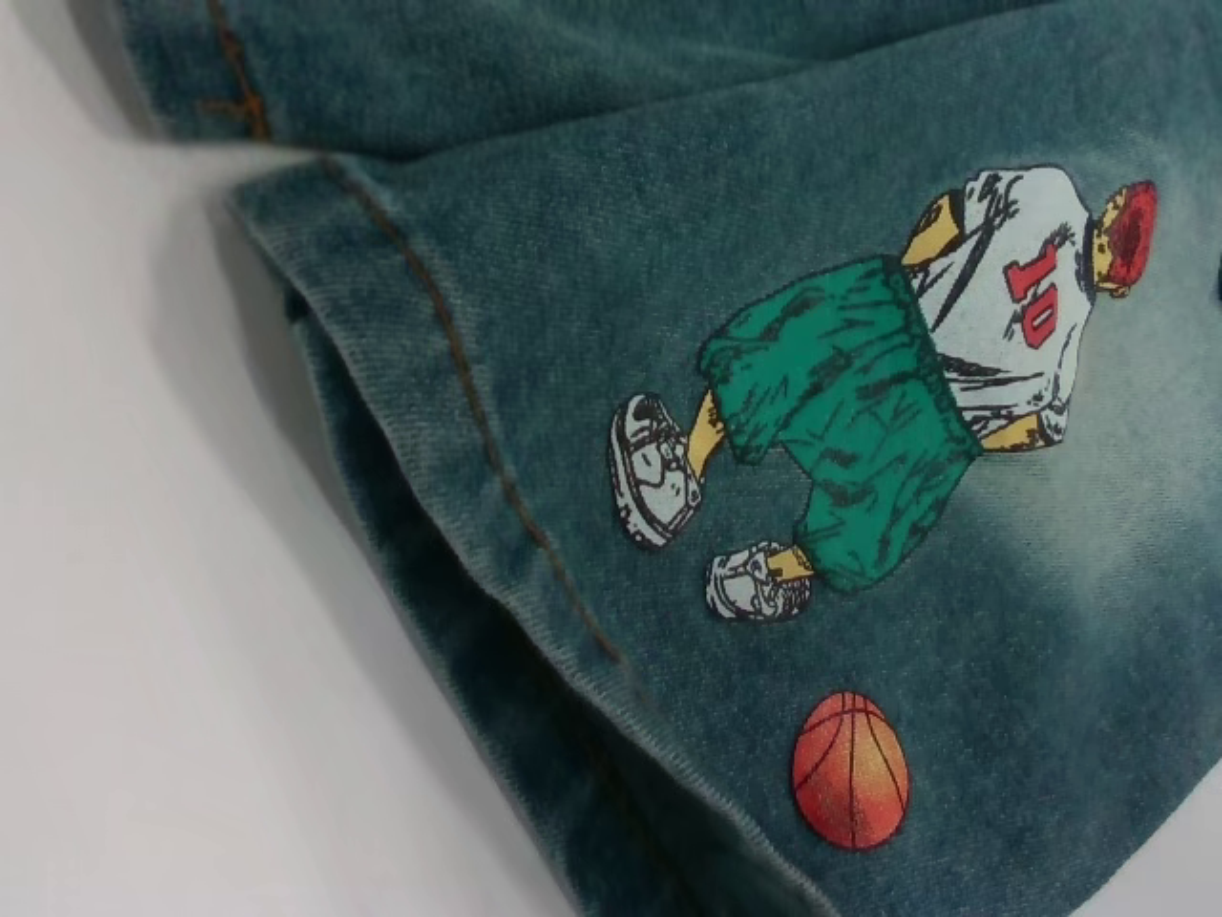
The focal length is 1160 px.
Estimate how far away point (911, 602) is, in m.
0.226
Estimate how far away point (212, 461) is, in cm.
15.9
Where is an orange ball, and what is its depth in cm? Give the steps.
Position in the image: (850, 770)
Edges: (851, 692), (851, 851)
Apparent span = 851 - 692 = 159 px
Physical span ≈ 2.7 cm
Distance = focal length × physical span / apparent span = 1160 × 2.7 / 159 = 19.7 cm
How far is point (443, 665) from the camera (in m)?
0.171
